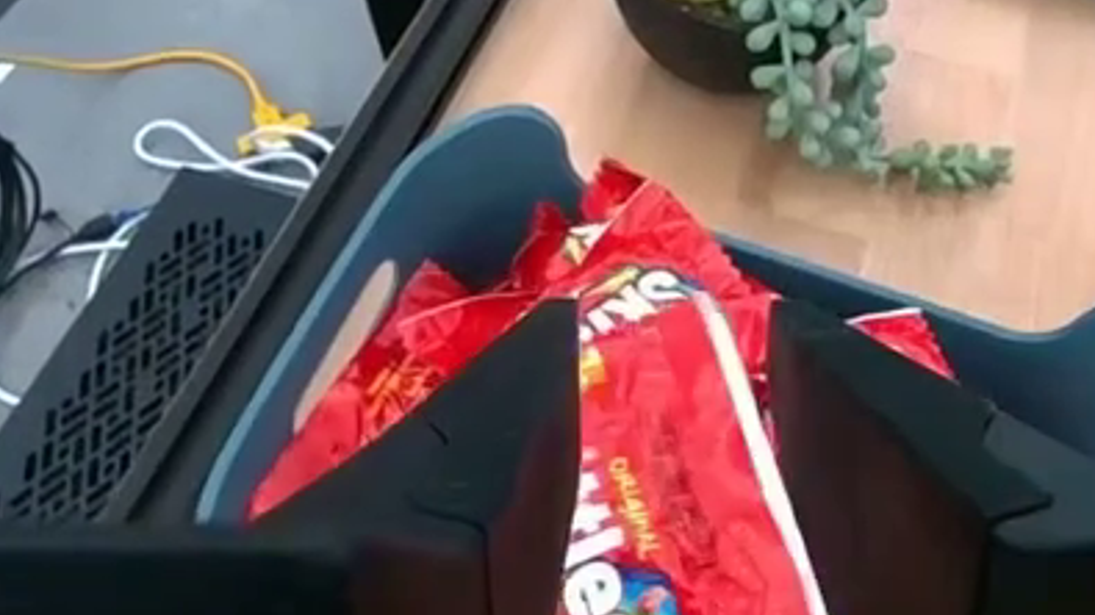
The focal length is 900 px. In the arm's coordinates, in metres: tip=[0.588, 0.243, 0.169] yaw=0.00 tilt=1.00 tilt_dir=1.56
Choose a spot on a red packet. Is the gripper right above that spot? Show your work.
Red packet: pixel (647, 475)
Where the gripper would land: (664, 501)
Gap right in the picture ≈ -0.003 m
Gap up in the picture ≈ 0.005 m
Picture right, in the arm's axes = (cos(yaw), sin(yaw)) = (cos(0.00), sin(0.00)) = (1.000, 0.000)
Picture up, in the arm's axes = (-sin(yaw), cos(yaw)) = (0.000, 1.000)
Move = gap right × picture right + gap up × picture up = -0.003 × (1.000, 0.000) + 0.005 × (0.000, 1.000) = (-0.003, 0.005) m
New position = tip + move = (0.588, 0.243) + (-0.003, 0.005) = (0.585, 0.248) m
Distance to move = √((-0.003)² + 0.005²) = 0.006 m
Lined up (within 0.02 m)? 0.006 < 0.02, so yes
